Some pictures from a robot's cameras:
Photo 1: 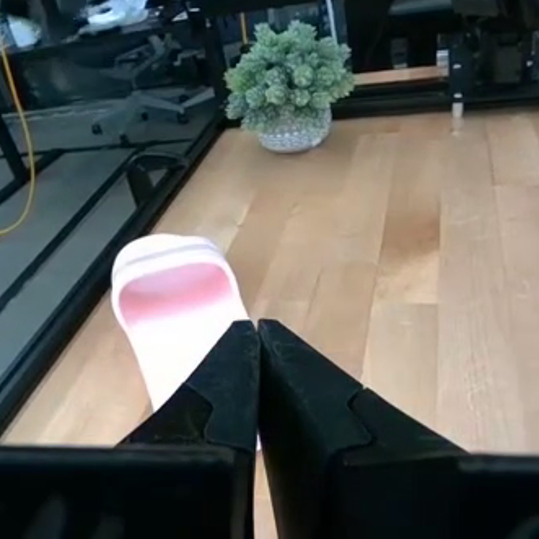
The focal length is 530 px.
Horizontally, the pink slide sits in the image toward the left.
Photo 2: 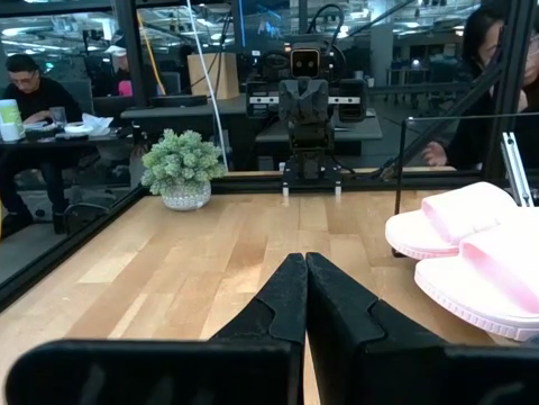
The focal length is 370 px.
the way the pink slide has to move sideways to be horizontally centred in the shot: left.
